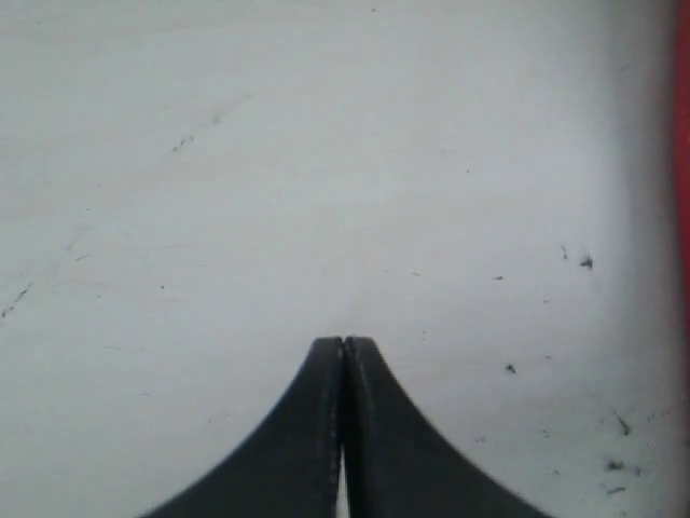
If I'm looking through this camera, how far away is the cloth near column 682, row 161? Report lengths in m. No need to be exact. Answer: 0.30
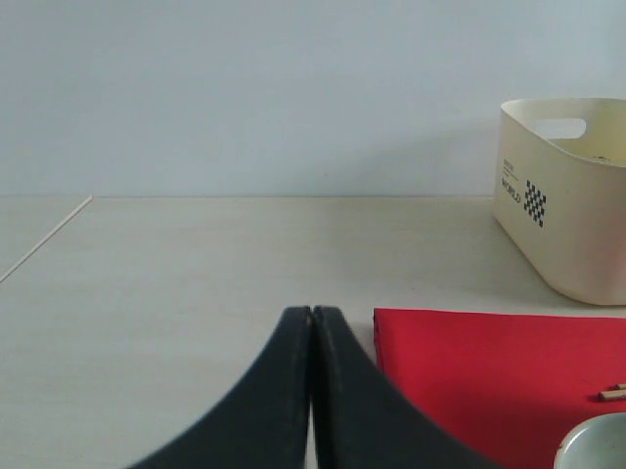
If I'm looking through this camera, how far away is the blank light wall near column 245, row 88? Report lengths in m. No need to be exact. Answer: 0.64
